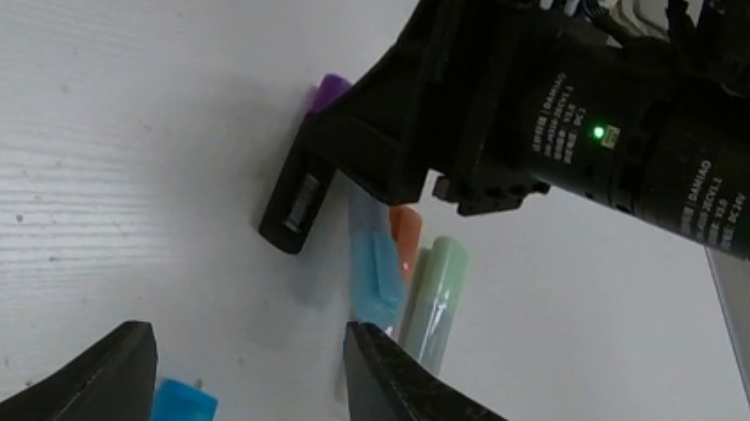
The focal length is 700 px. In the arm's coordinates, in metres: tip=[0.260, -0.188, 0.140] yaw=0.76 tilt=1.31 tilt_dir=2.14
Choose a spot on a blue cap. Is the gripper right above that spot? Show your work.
Blue cap: pixel (182, 407)
Where the gripper would land: (42, 410)
Error right in the picture ≈ 0.049 m
Error up in the picture ≈ 0.004 m
Picture right, in the arm's axes = (cos(yaw), sin(yaw)) = (cos(0.76), sin(0.76)) = (0.725, 0.689)
Picture up, in the arm's axes = (-sin(yaw), cos(yaw)) = (-0.689, 0.725)
Move = error right · picture right + error up · picture up = 0.049 · (0.725, 0.689) + 0.004 · (-0.689, 0.725) = (0.033, 0.037) m
Goal = tip + move = (0.260, -0.188) + (0.033, 0.037) = (0.293, -0.151) m
Length of the move = √(0.033² + 0.037²) = 0.050 m
Lined up (within 0.02 m)? 0.050 ≥ 0.02, so no
